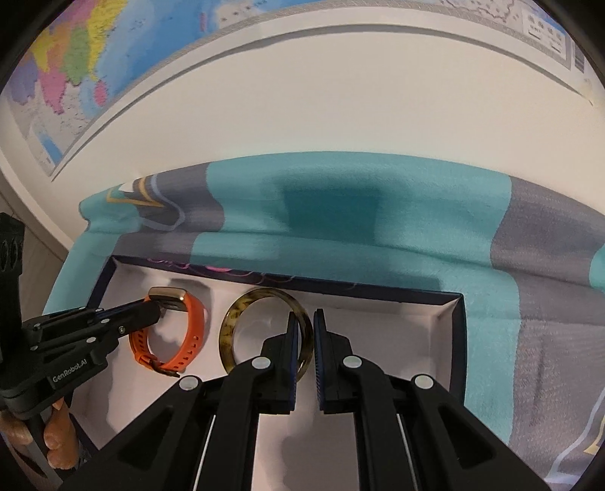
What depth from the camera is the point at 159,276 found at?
0.173 metres

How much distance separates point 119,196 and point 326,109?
0.308 m

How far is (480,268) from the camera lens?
0.417 feet

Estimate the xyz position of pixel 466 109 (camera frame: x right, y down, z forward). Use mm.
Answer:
(104, -97, 96)

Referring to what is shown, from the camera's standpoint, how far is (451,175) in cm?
12.9

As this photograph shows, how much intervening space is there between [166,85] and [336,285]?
0.208 meters

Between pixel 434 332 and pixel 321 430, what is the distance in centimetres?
8.4

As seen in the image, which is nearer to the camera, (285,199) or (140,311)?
(140,311)

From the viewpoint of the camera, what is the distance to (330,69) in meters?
0.106

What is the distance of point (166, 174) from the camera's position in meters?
0.209

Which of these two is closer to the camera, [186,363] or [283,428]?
[283,428]

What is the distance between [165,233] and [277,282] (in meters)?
0.157

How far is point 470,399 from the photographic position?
0.088m

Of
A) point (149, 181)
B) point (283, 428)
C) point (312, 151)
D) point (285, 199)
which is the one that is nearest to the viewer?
point (283, 428)

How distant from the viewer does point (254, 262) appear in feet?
0.543

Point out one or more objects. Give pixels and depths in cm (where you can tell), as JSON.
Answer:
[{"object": "map", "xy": [76, 57]}, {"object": "watch", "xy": [193, 332], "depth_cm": 13.1}, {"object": "box", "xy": [456, 340], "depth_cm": 9.2}, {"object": "white wall", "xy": [340, 106], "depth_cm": 12.7}, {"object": "bangle", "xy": [231, 332]}]

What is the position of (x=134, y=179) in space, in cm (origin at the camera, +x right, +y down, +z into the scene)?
(-22.8, -11.0, 23.9)

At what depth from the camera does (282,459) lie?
0.310 feet
